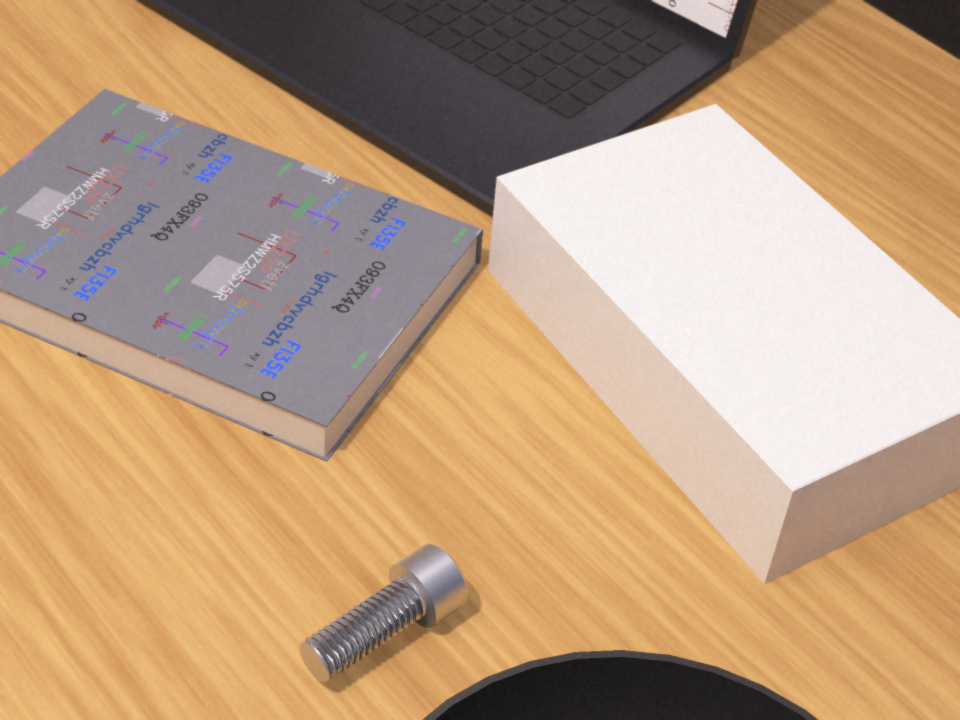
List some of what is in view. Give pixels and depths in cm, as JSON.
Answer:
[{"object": "book", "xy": [222, 269], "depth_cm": 81.0}]

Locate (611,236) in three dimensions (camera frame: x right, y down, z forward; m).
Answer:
(0.064, -0.060, 0.785)

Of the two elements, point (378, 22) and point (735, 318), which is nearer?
point (735, 318)

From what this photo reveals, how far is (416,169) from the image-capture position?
0.911m

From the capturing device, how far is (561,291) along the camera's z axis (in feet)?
2.607

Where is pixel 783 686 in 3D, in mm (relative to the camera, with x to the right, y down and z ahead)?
(128, 138, 685)

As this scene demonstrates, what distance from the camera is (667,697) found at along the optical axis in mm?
600

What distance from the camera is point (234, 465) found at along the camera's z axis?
0.752 metres

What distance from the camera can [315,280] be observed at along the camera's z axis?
0.808 metres

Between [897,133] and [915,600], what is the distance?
352 mm

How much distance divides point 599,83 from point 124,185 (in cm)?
29.1

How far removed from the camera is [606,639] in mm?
696

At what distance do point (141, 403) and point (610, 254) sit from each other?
9.25 inches

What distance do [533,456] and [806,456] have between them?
0.450 ft

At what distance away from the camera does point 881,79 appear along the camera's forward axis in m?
1.011

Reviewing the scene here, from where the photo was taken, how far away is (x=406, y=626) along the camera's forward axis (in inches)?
26.78

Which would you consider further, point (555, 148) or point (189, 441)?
point (555, 148)

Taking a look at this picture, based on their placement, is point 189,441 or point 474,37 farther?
point 474,37
